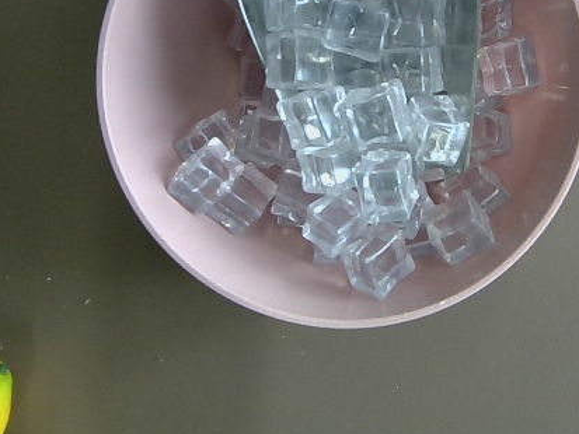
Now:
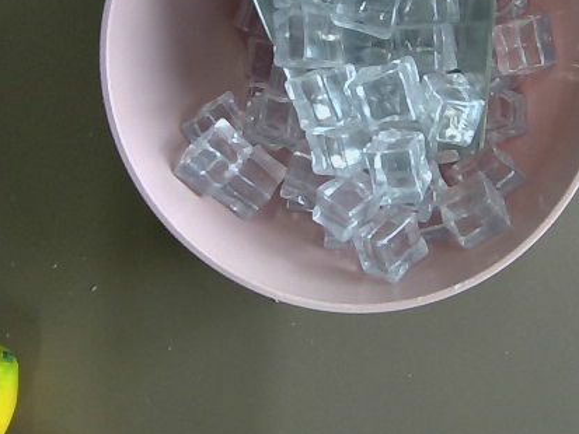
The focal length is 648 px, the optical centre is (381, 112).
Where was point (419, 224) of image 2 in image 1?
[406, 241]
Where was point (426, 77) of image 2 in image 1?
[414, 99]
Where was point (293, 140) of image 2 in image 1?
[284, 158]
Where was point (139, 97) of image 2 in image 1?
[134, 116]
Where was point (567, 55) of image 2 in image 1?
[550, 76]
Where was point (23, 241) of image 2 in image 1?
[17, 255]
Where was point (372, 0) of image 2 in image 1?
[361, 25]
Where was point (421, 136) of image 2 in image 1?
[408, 156]
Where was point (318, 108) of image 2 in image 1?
[309, 128]
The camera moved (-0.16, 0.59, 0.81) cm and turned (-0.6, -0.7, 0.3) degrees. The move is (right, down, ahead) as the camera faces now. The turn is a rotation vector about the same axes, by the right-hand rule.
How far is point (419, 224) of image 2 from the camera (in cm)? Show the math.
Match in image 1: (406, 241)
Lens distortion: small
Without the rotation = (406, 241) rotated by (0.6, 0.7, -0.3) degrees = (415, 234)
Shift in y = 234 − 224 = 10 px
Pixels from centre = 234 − 112 = 122 px
Depth = (focal length × move down − pixels from centre × move ahead) ÷ shift = (648 × 0.59 − 122 × 0.81) ÷ 10 = (382.32 − 98.82) ÷ 10 = 283.5 ÷ 10 = 28.4 cm
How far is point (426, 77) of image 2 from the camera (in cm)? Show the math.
Match in image 1: (414, 99)
Lens distortion: small
Without the rotation = (414, 99) rotated by (0.6, 0.7, -0.3) degrees = (422, 92)
Shift in y = 92 − 77 = 15 px
Pixels from centre = 92 − 112 = -20 px
Depth = (focal length × move down − pixels from centre × move ahead) ÷ shift = (648 × 0.59 − (-20) × 0.81) ÷ 15 = (382.32 − (-16.2)) ÷ 15 = 398.52 ÷ 15 = 26.6 cm
